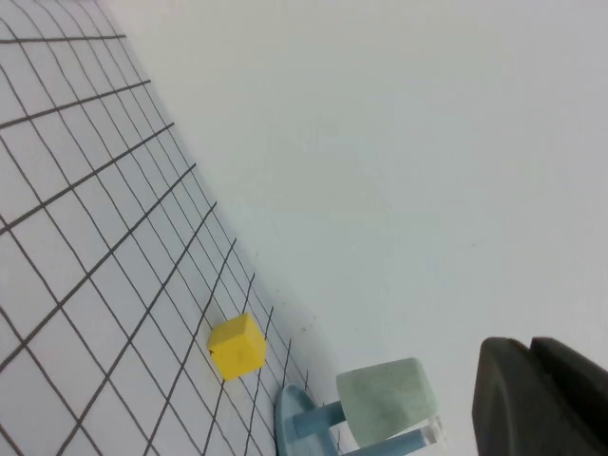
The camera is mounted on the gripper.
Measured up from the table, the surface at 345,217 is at 128 mm.
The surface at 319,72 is 170 mm above the table.
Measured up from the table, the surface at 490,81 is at 332 mm.
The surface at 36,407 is 0 mm above the table.
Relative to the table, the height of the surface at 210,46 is 75 mm.
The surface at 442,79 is 288 mm above the table.
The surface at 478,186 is 282 mm above the table.
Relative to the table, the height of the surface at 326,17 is 200 mm.
